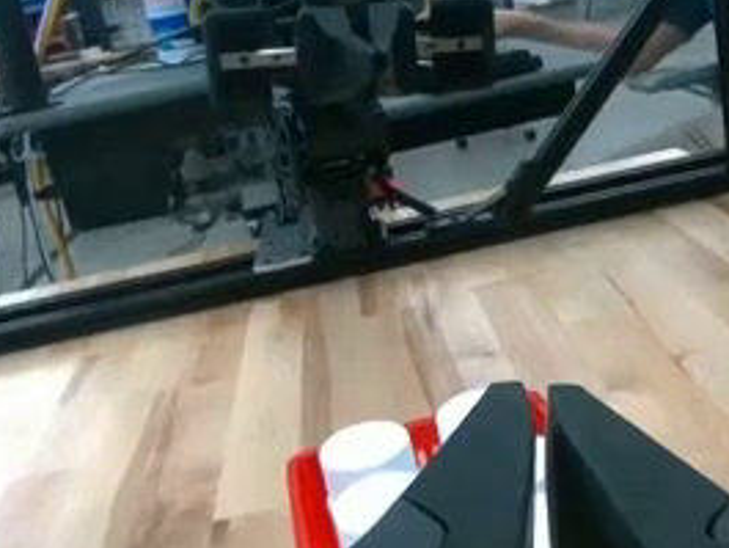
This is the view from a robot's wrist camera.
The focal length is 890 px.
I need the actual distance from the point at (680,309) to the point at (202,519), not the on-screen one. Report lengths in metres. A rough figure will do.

It comes to 0.26 metres.

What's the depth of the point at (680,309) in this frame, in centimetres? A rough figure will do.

Close to 46 centimetres.

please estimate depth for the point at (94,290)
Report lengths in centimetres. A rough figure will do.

Looks like 66 centimetres.

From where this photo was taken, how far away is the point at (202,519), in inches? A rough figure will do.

The depth is 16 inches.

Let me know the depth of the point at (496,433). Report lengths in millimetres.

The point at (496,433) sits about 89 millimetres away.

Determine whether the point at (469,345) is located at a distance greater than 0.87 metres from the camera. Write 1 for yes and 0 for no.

0

